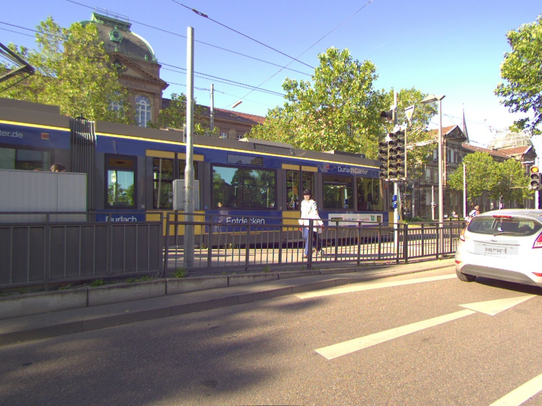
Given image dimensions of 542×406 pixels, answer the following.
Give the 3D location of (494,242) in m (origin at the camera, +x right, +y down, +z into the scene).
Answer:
(3.97, 0.66, 5.89)

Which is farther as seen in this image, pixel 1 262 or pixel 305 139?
pixel 305 139

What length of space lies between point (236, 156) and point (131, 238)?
221 inches

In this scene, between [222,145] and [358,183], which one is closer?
[222,145]

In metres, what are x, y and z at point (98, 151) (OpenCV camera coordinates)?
(-4.00, -1.14, 7.76)

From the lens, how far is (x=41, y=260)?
4.09 m

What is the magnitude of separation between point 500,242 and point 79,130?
884cm

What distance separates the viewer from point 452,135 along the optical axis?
71596mm

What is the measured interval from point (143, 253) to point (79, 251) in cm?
81

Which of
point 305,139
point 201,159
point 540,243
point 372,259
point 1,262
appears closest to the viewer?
point 1,262

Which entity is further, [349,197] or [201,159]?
[349,197]

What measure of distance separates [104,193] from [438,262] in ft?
30.3

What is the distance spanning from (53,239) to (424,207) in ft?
238

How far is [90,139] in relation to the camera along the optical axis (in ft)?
25.2

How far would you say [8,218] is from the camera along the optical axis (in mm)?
3994

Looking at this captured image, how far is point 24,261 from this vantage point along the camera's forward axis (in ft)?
13.1

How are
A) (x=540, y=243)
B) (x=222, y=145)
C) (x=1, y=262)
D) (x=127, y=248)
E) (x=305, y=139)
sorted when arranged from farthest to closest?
(x=305, y=139), (x=222, y=145), (x=540, y=243), (x=127, y=248), (x=1, y=262)

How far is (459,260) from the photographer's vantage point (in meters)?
6.35

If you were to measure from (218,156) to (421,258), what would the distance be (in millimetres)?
6034

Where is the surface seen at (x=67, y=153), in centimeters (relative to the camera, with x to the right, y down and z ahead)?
(-454, -106, 749)

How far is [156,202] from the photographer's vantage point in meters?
8.39

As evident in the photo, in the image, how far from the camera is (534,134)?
2070 centimetres

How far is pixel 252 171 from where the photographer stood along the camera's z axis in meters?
12.7
